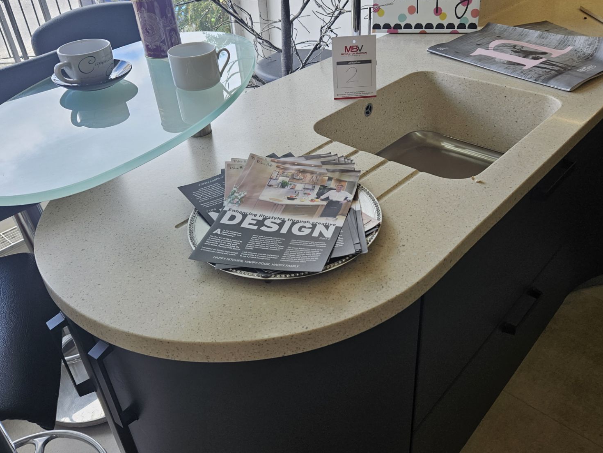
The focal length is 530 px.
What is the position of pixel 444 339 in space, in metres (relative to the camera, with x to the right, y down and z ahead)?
(0.25, 0.20, 0.92)

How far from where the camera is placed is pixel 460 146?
4.67ft

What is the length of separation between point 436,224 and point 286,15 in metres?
0.98

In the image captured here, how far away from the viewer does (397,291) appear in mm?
692

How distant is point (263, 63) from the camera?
1.80m

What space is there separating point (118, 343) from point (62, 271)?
6.6 inches

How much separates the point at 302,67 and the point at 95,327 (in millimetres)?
1093

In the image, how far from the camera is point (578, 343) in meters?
1.74

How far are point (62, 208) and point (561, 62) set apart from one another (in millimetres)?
1229

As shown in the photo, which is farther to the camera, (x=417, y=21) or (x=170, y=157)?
(x=417, y=21)

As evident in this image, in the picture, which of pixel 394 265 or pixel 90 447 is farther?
pixel 90 447

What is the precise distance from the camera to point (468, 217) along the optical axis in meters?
0.83

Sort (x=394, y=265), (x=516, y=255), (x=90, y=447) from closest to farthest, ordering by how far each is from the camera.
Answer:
(x=394, y=265)
(x=516, y=255)
(x=90, y=447)

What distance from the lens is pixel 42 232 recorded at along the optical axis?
34.1 inches

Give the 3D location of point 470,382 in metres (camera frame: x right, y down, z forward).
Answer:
(0.37, 0.35, 1.16)

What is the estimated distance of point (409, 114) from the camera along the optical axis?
142 cm

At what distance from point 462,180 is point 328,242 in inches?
13.5

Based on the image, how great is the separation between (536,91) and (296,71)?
0.62 meters

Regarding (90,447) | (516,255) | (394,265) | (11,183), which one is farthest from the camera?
(90,447)

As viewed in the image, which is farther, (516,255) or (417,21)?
(417,21)

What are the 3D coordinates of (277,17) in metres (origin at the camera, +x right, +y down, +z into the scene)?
(-0.11, -0.97, 2.46)

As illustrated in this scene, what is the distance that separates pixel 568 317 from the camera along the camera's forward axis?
184 centimetres

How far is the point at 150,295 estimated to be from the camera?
714mm
